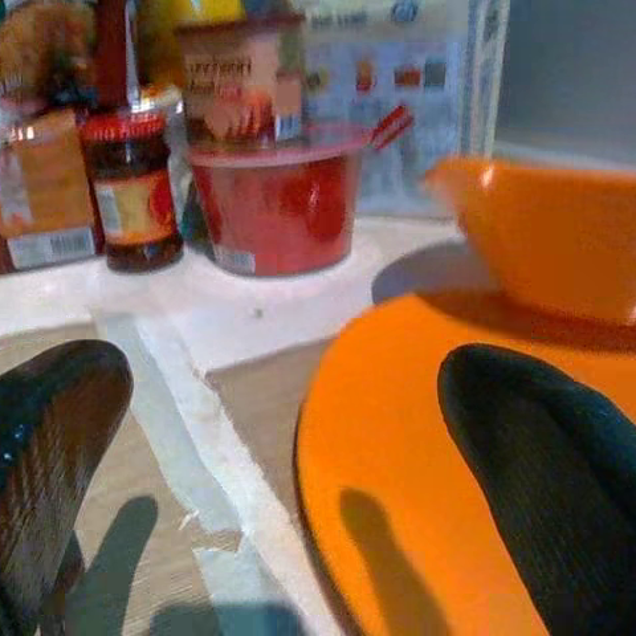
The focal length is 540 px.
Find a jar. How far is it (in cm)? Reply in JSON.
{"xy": [126, 151], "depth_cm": 37.4}
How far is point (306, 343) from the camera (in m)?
0.29
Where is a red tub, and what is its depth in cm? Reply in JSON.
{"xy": [280, 204], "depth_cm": 35.1}
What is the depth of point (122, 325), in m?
0.34
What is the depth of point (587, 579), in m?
0.06
